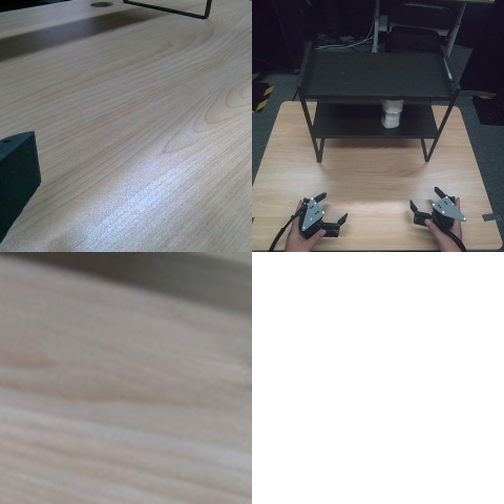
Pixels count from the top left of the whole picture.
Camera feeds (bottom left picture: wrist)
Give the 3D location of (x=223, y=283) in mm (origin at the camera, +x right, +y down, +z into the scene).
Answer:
(74, -75, 472)

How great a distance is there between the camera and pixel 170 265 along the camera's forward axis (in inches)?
19.12

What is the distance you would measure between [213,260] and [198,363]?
0.200m

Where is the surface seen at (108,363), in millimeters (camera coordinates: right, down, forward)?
(-11, -8, 320)

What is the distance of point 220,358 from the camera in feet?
1.164

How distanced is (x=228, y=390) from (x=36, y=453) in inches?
5.08

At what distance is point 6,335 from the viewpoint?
0.323 metres

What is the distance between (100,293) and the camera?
15.96 inches

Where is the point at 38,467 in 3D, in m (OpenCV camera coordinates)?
(-0.037, 0.038, 0.229)

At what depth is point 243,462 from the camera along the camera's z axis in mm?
268

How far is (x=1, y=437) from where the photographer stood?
9.46 inches

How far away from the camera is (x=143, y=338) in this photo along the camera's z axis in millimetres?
358

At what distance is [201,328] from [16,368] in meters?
0.144

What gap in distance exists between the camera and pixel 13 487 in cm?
21.5

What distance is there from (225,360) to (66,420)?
0.424 feet

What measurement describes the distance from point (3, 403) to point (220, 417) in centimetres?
11.2

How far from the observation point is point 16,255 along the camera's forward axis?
0.440 m
